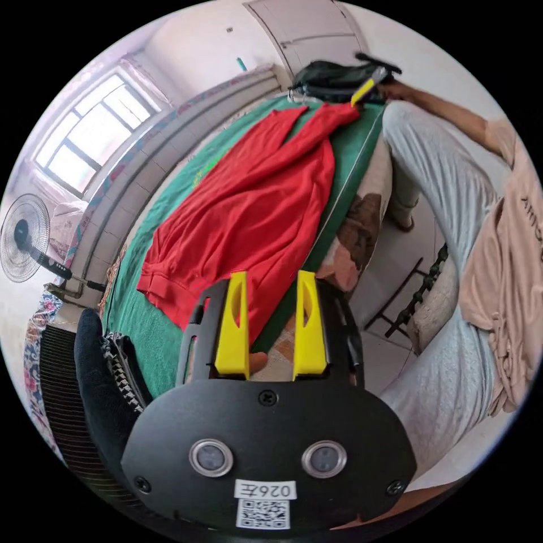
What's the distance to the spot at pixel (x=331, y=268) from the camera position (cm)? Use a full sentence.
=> Seen from the camera, the spot at pixel (x=331, y=268) lies at a depth of 23.1cm.
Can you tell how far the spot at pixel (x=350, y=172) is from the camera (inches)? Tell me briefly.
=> The spot at pixel (x=350, y=172) is at a depth of 9.9in.
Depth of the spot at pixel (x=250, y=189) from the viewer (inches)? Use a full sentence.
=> The estimated depth of the spot at pixel (x=250, y=189) from the camera is 11.7in.
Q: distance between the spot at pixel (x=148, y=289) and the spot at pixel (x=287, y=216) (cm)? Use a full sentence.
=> The spot at pixel (x=287, y=216) lies at a distance from the spot at pixel (x=148, y=289) of about 39.4cm.
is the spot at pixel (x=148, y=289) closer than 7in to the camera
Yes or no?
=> No.
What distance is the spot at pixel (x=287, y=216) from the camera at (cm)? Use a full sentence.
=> The spot at pixel (x=287, y=216) appears at a camera distance of 23.5cm.
